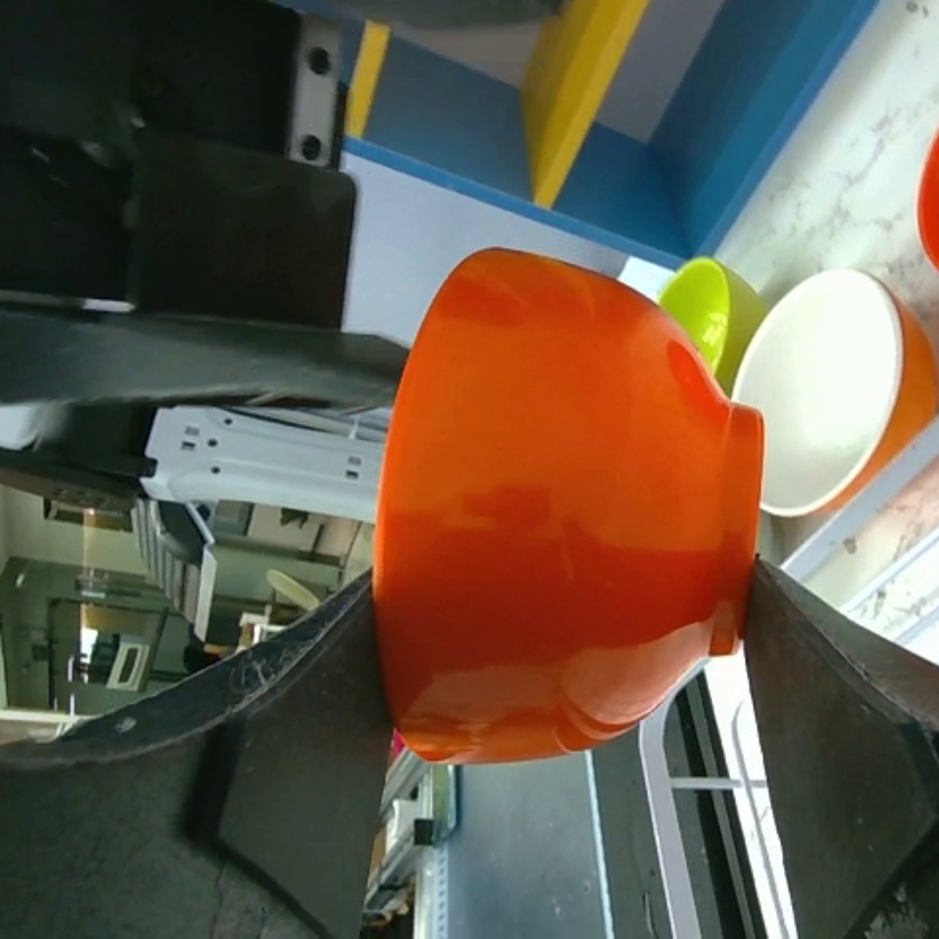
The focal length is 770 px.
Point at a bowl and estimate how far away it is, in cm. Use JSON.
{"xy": [550, 529], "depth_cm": 11.9}
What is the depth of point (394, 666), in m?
0.12
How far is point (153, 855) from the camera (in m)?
0.06
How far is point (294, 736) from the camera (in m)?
0.09
